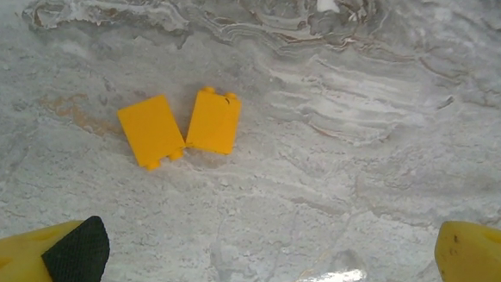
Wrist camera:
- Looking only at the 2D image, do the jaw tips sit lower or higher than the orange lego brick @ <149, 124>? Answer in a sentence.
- The jaw tips are lower in the 2D image.
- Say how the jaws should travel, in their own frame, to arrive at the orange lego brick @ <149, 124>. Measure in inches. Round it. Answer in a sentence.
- Move 3 in to the left, 1 in down and 5 in forward.
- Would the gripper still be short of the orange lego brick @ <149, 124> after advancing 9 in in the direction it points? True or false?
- False.
